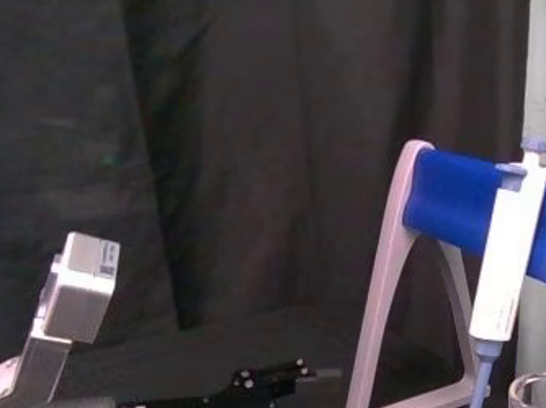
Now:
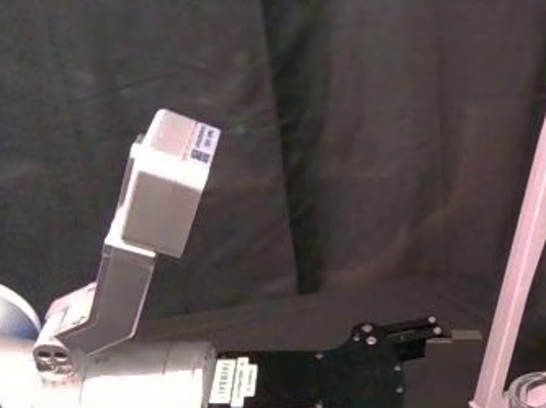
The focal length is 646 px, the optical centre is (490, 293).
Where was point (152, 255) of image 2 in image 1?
[69, 342]
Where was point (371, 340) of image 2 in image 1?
[249, 383]
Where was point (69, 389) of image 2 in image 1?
out of view
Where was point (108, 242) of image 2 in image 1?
[33, 335]
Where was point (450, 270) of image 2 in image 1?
[324, 298]
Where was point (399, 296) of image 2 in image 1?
[276, 326]
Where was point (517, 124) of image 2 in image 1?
[379, 168]
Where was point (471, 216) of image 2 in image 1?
[341, 249]
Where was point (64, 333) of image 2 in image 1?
out of view
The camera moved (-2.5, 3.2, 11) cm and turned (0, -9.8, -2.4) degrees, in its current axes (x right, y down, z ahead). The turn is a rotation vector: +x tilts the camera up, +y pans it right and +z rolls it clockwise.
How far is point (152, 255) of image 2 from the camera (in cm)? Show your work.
Same point in image 1: (69, 342)
Lens distortion: too large to triangulate
Depth: about 24.7 cm
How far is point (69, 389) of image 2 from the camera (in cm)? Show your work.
Same point in image 1: out of view, so can't triangulate
Depth: about 29.0 cm
